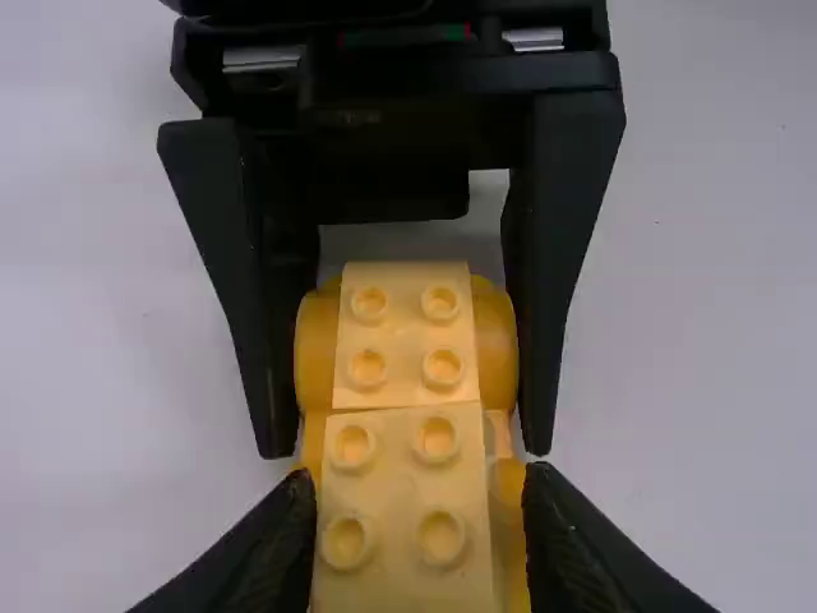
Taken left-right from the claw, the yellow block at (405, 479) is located 0.3 cm to the left.
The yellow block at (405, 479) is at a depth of 9.4 cm.
